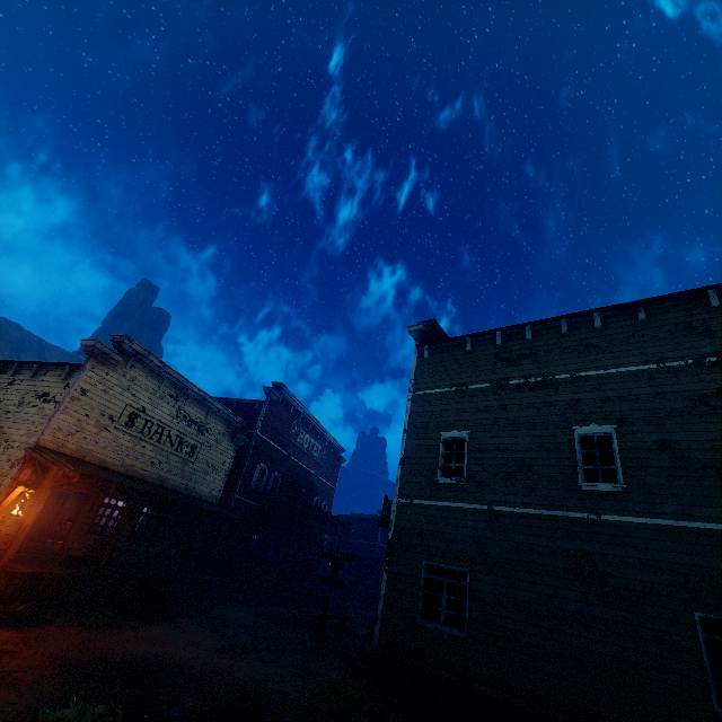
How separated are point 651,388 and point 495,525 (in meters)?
5.53

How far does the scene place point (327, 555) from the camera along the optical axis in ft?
50.1

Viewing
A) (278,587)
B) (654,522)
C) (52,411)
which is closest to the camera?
(654,522)

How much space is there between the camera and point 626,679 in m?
7.29

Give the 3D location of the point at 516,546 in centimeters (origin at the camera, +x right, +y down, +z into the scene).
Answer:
(411, 491, 955)

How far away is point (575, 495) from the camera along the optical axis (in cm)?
934

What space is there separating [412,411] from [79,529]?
12.9 meters

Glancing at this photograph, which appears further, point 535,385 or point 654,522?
point 535,385

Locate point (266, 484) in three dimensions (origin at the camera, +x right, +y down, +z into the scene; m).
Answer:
(-6.45, 8.46, 24.73)

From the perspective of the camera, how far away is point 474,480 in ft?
36.3

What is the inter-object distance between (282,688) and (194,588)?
932 centimetres

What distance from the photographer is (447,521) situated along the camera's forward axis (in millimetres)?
10891

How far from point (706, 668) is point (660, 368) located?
647 cm

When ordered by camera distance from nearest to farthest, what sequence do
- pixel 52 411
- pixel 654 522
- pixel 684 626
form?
1. pixel 684 626
2. pixel 654 522
3. pixel 52 411

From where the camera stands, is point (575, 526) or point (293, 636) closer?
point (575, 526)

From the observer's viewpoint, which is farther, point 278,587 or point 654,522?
point 278,587

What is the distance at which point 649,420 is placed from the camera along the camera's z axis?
364 inches

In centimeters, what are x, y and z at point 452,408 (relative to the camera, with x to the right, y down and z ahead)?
(324, 169, 1273)

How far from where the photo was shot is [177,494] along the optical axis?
16.1 metres

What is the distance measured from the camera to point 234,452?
69.5 feet

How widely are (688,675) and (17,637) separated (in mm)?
14112

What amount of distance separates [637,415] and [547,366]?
276 cm

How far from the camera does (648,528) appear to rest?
8.23 metres
